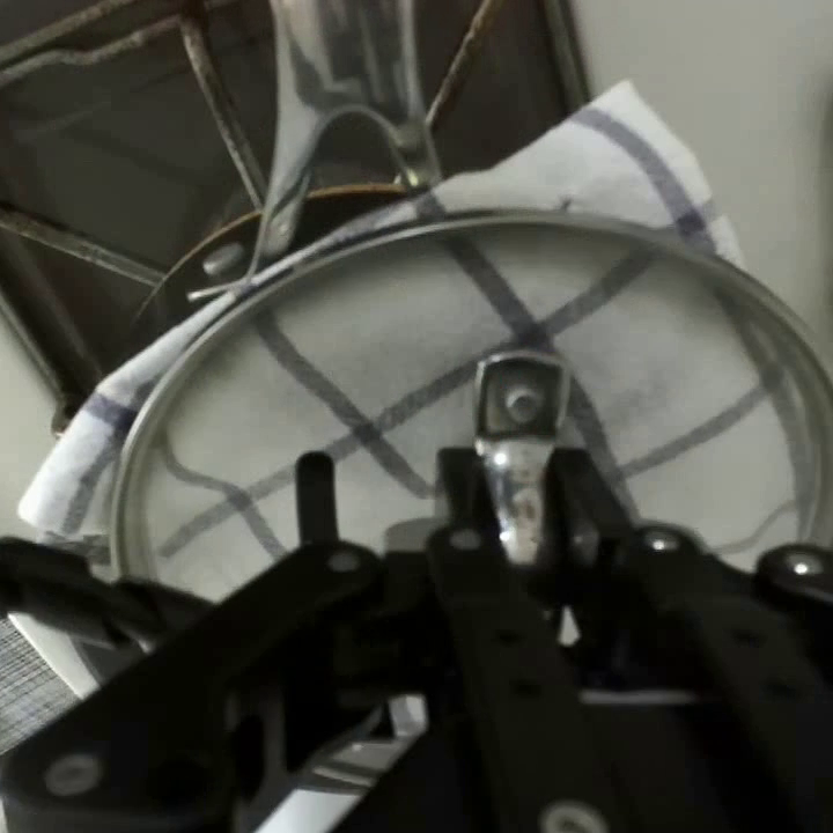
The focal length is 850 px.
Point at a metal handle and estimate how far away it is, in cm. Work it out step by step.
Position in the image: (523, 380)
Edge pixels: (476, 450), (549, 462)
Apparent size = sqrt((549 - 476)^2 + (462 - 450)^2) = 74 px
Real size ≈ 1.4 cm
Distance = focal length * real size / apparent size = 850 * 1.4 / 74 = 16.1 cm
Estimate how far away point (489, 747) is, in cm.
7.7
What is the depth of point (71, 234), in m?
0.268
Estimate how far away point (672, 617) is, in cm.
10.1
